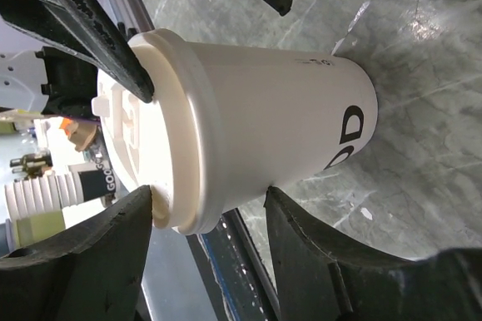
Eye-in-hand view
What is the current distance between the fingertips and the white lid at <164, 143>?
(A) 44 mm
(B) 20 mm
A
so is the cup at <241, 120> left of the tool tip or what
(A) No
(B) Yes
A
